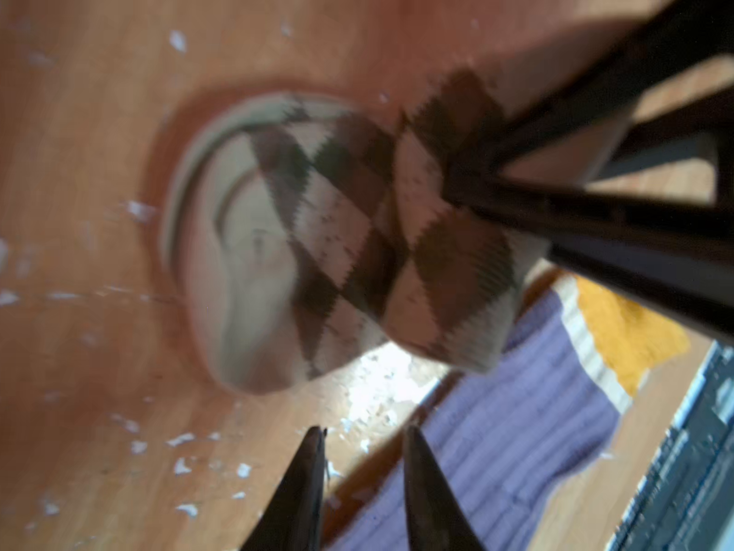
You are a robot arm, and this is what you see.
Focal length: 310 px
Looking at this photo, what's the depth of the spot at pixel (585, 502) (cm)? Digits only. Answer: 19.5
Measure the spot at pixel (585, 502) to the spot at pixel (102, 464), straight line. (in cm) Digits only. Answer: 25.1
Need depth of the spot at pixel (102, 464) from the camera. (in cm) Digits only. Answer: 11.0
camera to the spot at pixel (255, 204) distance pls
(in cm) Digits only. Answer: 9.6
